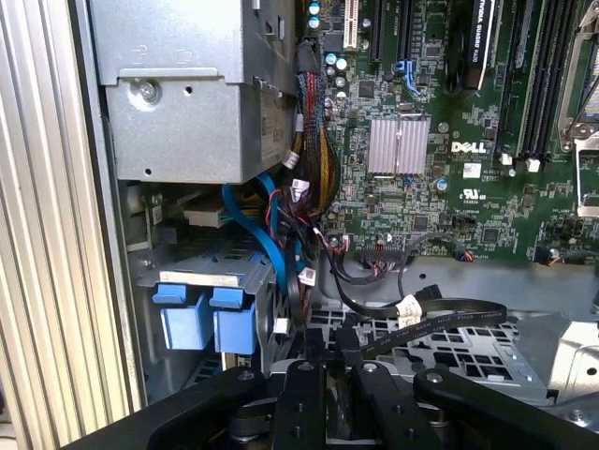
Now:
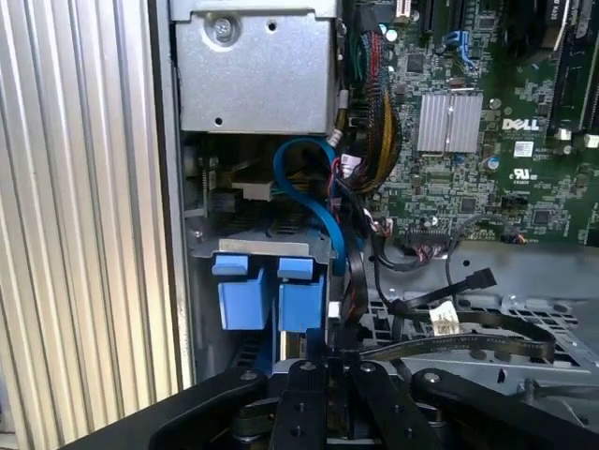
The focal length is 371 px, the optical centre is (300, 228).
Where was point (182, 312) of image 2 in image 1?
[126, 335]
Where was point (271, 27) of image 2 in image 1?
[188, 91]
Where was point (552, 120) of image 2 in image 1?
[498, 144]
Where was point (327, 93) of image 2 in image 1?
[241, 147]
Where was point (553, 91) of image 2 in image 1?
[498, 116]
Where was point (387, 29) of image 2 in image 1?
[337, 58]
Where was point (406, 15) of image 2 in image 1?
[353, 46]
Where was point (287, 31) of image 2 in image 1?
[202, 94]
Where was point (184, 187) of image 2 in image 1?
[126, 225]
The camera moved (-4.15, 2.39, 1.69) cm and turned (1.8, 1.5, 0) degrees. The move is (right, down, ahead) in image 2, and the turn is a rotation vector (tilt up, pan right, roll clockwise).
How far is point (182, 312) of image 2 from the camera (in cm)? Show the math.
Match in image 1: (126, 335)
Lens distortion: small
Corrected for the turn = (126, 335) rotated by (-1.8, -1.5, 0) degrees = (112, 349)
Shift in x = 112 - 182 = -70 px
Pixels from centre = 112 - 300 = -188 px
Depth = (focal length × move right - pixels from centre × move ahead) / shift = (371 × (-4.15) - (-188) × 1.69) / (-70) = (-1539.65 - (-317.72)) / (-70) = -1221.93 / (-70) = 17.5 cm
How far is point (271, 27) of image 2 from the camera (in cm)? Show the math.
Match in image 1: (188, 91)
Lens distortion: small
Corrected for the turn = (188, 91) rotated by (-1.8, -1.5, 0) degrees = (179, 103)
Shift in x = 179 - 271 = -92 px
Pixels from centre = 179 - 300 = -121 px
Depth = (focal length × move right - pixels from centre × move ahead) / shift = (371 × (-4.15) - (-121) × 1.69) / (-92) = (-1539.65 - (-204.49)) / (-92) = -1335.16 / (-92) = 14.5 cm
